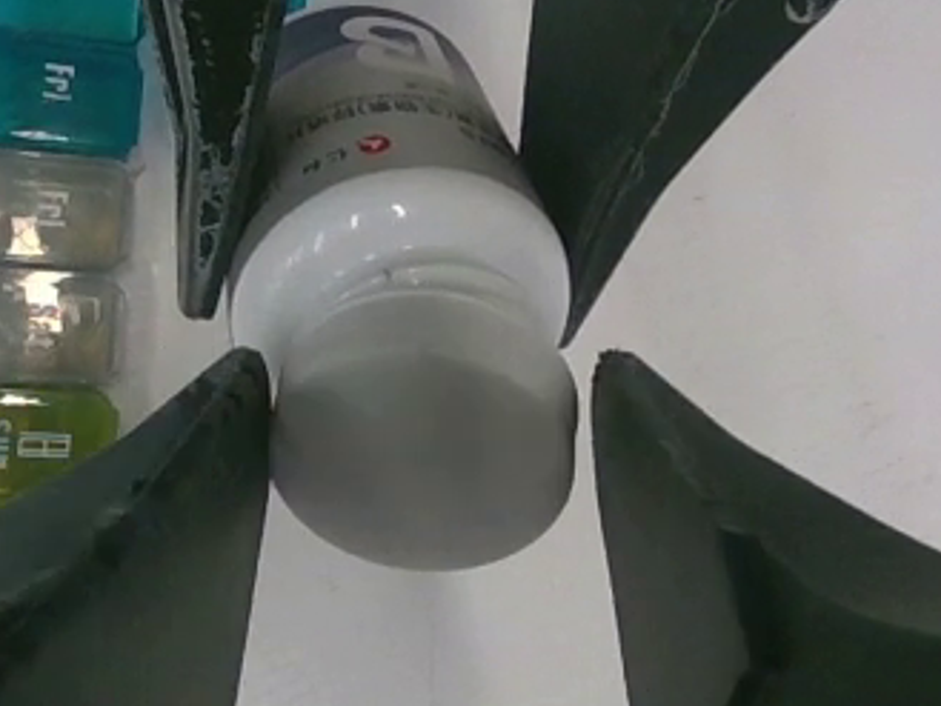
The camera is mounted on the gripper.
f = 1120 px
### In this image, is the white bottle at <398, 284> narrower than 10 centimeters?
yes

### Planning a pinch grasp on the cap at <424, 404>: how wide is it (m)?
0.038

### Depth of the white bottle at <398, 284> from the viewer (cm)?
14.3

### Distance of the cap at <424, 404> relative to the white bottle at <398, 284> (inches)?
0.6

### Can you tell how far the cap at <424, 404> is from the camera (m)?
0.135

